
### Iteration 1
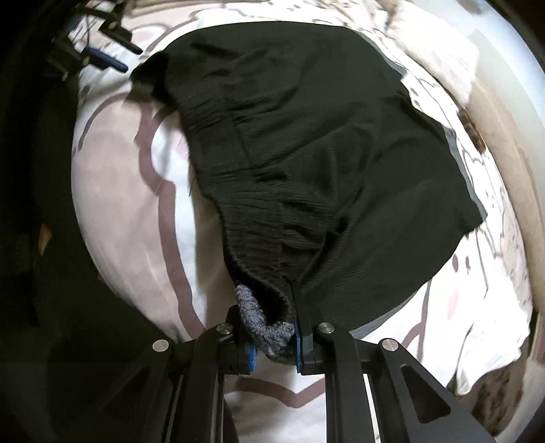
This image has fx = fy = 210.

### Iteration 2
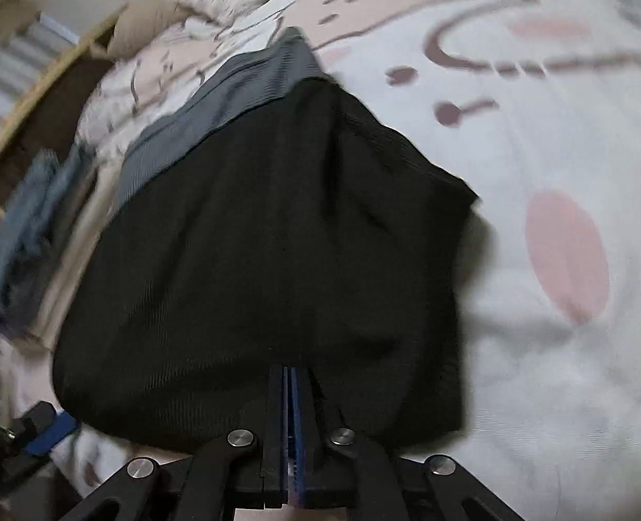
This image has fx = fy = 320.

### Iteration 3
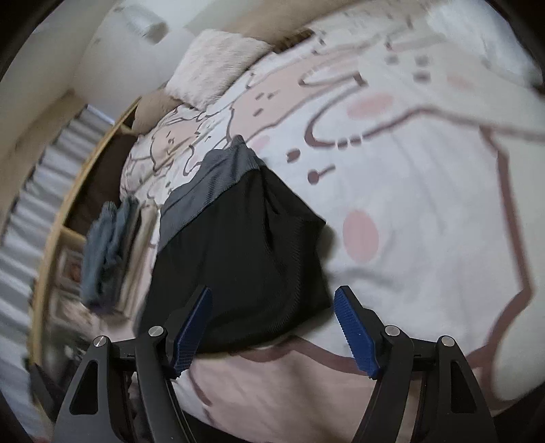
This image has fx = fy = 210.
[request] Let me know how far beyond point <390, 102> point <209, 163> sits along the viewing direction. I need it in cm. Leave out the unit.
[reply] 9.4
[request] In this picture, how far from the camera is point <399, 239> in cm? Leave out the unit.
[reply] 12.6
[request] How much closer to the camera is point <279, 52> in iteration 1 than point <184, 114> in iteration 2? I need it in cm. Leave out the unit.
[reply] 4.2
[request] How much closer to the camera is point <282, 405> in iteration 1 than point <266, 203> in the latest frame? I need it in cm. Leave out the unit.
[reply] 9.7
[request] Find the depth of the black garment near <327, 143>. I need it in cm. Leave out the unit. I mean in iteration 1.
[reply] 14.0
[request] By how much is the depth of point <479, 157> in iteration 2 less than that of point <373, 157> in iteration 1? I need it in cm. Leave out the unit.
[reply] 4.5
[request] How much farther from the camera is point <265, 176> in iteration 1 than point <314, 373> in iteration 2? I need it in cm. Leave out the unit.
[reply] 2.3
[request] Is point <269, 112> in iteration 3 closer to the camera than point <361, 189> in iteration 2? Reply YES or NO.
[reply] NO.
